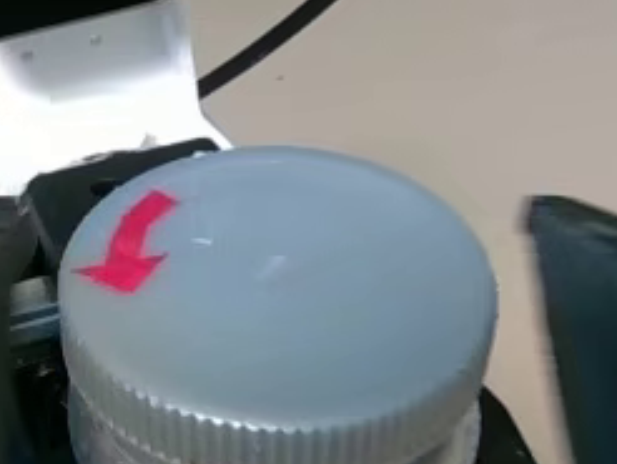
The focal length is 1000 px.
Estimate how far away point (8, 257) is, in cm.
11.8
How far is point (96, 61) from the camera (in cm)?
19.6
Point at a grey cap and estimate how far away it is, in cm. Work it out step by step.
Location: (279, 307)
Opposite edges: (63, 318), (495, 318)
Apparent size = 495 - 63 = 432 px
Real size: about 5.0 cm
Distance = focal length * real size / apparent size = 1000 * 5.0 / 432 = 11.6 cm
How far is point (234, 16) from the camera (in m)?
0.665
